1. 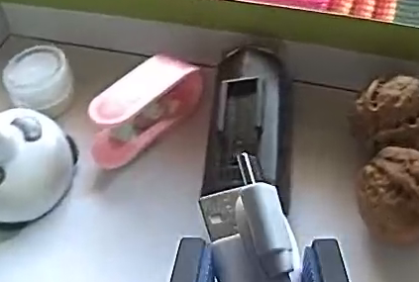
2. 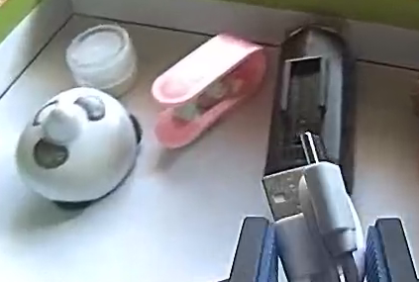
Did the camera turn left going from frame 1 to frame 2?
yes
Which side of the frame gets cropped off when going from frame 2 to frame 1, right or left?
left
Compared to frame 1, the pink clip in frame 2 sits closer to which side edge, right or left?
right
